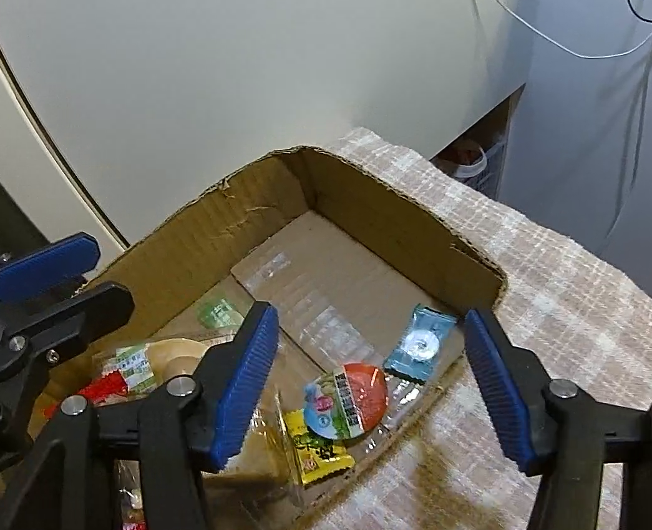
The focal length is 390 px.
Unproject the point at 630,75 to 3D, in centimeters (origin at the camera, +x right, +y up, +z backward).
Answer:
(43.6, 26.1, -37.2)

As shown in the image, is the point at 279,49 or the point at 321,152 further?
the point at 279,49

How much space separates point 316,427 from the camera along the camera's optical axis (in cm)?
17.6

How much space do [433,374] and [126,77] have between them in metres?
0.248

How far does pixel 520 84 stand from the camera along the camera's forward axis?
530mm

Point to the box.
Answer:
(403, 195)

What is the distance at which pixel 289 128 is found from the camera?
304 mm

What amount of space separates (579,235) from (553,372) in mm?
625

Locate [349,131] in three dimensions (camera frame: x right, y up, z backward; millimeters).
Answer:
(21, 126, -349)

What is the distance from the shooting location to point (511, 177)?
2.372ft

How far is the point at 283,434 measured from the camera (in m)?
0.174

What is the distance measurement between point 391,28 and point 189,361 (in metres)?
0.318

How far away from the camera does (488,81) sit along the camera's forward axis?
460 mm

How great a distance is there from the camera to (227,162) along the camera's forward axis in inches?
11.20

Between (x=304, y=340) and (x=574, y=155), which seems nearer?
(x=304, y=340)

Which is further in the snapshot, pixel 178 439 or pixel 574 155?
pixel 574 155

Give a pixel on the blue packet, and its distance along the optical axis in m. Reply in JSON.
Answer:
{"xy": [419, 343], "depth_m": 0.200}

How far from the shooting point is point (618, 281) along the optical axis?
7.78 inches

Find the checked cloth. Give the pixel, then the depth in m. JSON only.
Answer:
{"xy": [616, 319], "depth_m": 0.184}

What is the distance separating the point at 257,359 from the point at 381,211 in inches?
5.36
